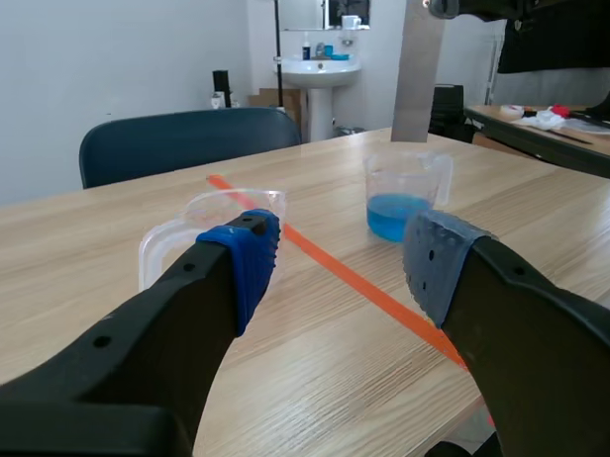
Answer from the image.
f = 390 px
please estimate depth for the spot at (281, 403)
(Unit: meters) 0.268
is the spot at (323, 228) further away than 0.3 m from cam yes
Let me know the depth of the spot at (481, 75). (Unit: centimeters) 282.6
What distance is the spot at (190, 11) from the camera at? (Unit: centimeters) 224.5
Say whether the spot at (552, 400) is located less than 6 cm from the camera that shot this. no
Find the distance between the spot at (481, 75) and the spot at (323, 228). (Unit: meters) 2.871
